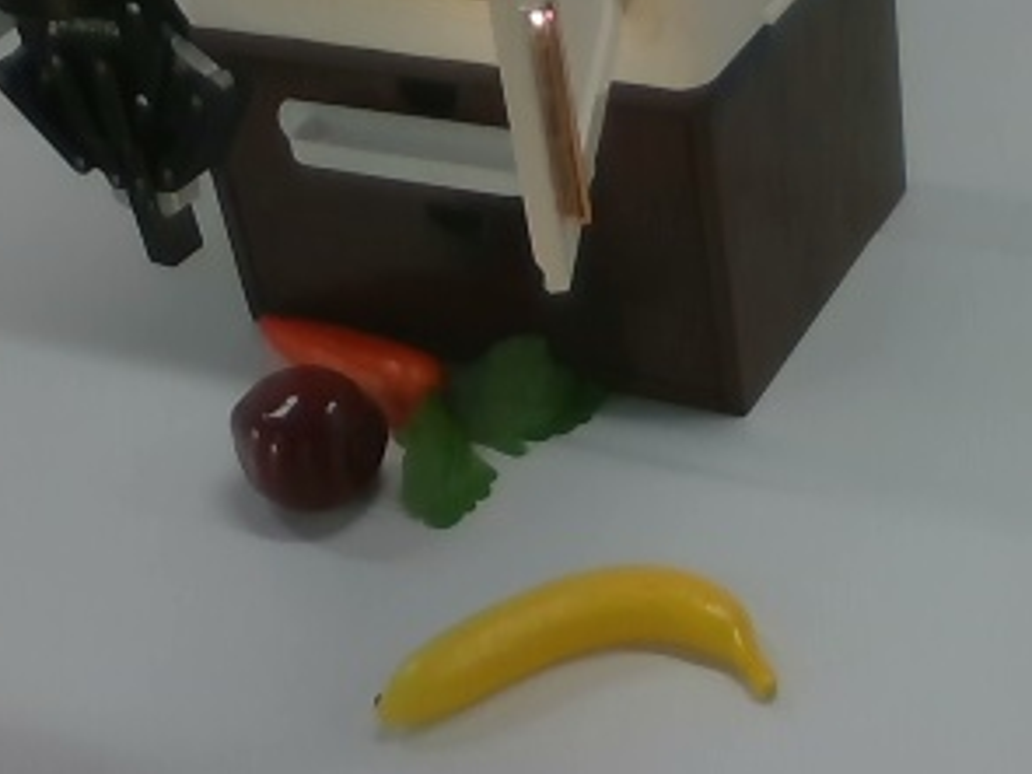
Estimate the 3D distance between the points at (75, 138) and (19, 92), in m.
0.031
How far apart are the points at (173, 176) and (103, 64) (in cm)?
5.5
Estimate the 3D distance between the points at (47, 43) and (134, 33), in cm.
5.4
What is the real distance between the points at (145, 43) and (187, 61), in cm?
1.8
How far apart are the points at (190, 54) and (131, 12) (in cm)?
2.8
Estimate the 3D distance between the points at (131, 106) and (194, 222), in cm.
6.6
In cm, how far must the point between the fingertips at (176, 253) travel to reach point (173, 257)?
1.2
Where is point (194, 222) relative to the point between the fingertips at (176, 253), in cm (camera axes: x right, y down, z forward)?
1.0, -1.3, -1.4
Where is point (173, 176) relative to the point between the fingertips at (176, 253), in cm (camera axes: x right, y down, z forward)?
0.9, -3.1, -4.9
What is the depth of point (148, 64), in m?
0.849
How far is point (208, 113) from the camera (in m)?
0.846
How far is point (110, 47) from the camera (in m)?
0.856
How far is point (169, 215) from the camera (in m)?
0.901
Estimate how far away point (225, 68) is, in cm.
85.1
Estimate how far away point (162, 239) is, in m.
0.906
